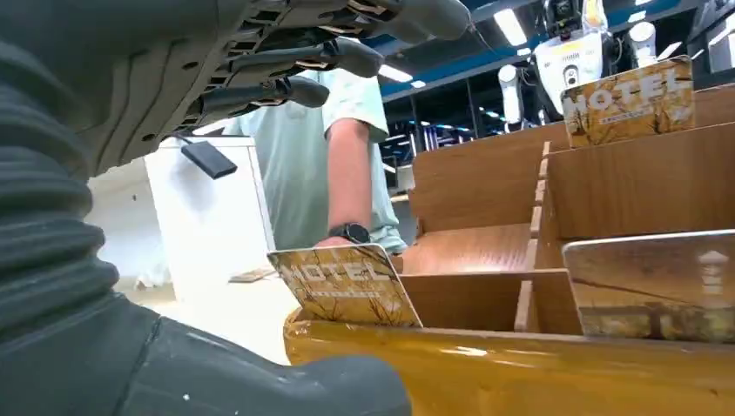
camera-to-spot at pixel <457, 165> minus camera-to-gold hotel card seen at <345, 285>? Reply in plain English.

Estimated 12.8 centimeters.

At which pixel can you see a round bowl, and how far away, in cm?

I don't see the round bowl anywhere in the frame.

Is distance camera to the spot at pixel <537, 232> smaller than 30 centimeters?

yes

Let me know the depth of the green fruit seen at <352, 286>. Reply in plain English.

This image doesn't seem to have a green fruit in it.

